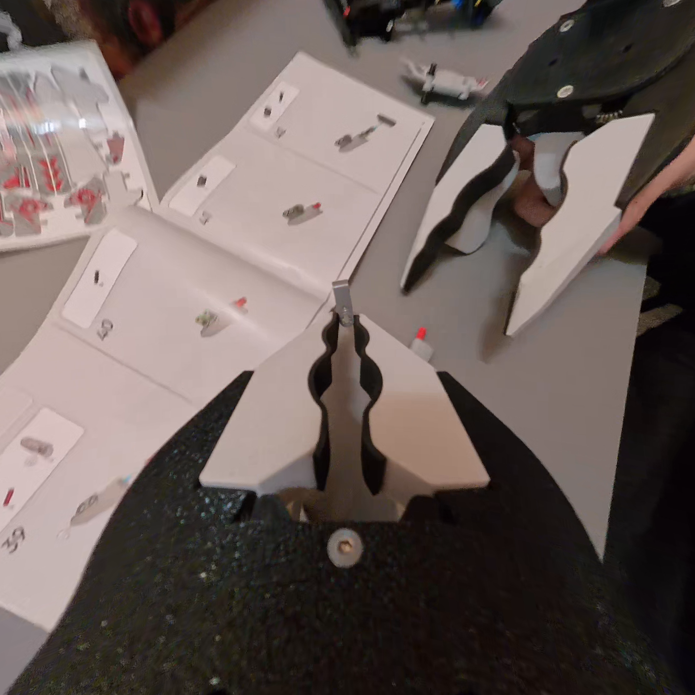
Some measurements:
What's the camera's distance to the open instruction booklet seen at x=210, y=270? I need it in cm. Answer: approx. 16.0 centimeters
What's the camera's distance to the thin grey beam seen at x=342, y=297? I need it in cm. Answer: approx. 14.6 centimeters
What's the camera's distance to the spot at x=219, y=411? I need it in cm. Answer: approx. 8.1 centimeters
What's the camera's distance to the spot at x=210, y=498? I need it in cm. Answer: approx. 6.1 centimeters
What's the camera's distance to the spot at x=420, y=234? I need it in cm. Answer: approx. 17.6 centimeters
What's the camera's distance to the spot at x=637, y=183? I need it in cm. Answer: approx. 11.6 centimeters
